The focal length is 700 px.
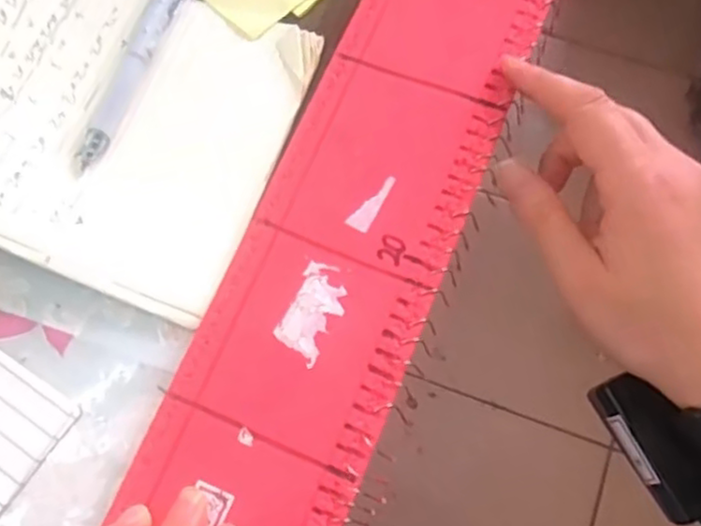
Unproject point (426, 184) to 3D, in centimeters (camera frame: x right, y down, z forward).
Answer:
(3.2, -3.2, 30.1)

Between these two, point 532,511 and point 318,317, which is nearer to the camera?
point 318,317

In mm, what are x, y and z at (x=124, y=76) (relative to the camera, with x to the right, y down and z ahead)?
(-101, -82, 315)

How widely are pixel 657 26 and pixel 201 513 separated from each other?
47.00 inches

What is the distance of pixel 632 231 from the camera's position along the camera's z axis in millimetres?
275

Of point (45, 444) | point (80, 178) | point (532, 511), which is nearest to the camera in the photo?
point (45, 444)

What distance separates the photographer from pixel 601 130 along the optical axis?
0.933 feet

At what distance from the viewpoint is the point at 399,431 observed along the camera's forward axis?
3.150 ft

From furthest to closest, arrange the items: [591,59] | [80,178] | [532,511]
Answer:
[591,59]
[532,511]
[80,178]

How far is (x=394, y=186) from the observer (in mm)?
300

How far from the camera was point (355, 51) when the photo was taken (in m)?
0.321

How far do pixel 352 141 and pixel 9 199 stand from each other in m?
0.144

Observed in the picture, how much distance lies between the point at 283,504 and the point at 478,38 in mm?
220

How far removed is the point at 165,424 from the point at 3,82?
0.170 meters

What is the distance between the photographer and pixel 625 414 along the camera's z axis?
12.64 inches

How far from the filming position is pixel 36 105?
31.0 centimetres

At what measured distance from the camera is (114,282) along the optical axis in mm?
283

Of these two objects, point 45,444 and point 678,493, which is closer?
point 45,444

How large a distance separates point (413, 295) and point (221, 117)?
11.9 cm

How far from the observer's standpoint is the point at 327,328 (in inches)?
10.93

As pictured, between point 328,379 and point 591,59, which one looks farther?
point 591,59

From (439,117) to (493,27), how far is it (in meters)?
0.055

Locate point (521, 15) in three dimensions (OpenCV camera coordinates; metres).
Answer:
(0.078, -0.112, 0.331)
